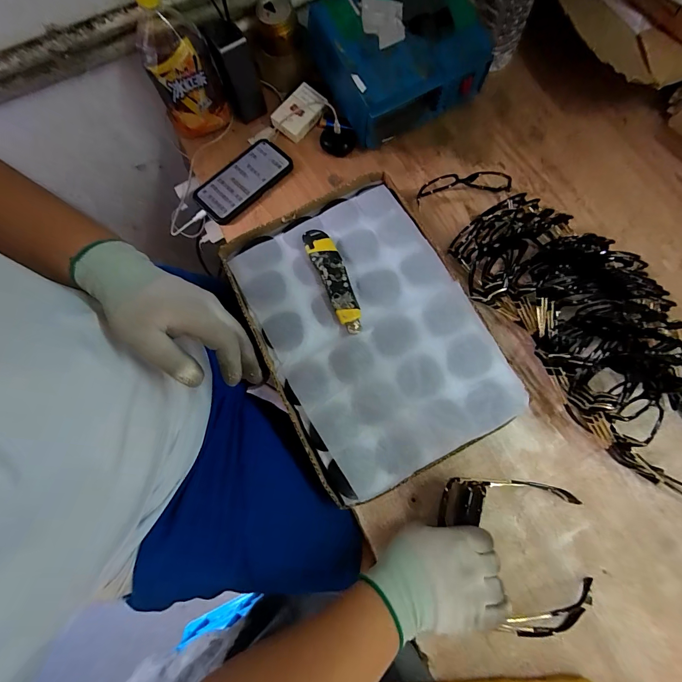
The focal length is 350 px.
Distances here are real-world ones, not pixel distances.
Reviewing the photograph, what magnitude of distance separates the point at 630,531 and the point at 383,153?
0.641m

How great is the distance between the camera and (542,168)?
0.571 metres

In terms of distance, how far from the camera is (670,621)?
0.410 metres

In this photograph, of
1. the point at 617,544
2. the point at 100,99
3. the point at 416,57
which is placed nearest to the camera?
the point at 617,544

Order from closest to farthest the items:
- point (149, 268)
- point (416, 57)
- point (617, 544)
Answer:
point (149, 268) → point (617, 544) → point (416, 57)

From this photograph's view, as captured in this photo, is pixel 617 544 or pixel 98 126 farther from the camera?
pixel 98 126

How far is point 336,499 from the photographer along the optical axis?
419 mm

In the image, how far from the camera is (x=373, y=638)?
1.056 ft

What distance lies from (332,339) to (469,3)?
1.913 feet

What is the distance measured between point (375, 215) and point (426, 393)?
27.1 centimetres

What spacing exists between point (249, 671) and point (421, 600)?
158 millimetres

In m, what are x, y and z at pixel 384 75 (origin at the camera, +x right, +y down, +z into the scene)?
(0.066, -0.396, 0.507)

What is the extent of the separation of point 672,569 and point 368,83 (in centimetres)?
74.8

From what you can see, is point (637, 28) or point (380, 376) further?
point (637, 28)

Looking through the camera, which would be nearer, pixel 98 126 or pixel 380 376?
pixel 380 376

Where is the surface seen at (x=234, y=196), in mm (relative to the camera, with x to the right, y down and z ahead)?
(-174, -240, 574)

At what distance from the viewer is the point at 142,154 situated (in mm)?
716

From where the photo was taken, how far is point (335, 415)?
43.8 cm

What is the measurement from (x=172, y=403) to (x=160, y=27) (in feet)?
1.729

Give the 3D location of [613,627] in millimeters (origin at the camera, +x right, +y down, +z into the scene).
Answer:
(316, 330, 411)

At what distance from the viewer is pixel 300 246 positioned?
516 mm

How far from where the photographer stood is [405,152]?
579mm

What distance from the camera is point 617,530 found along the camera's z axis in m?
0.434
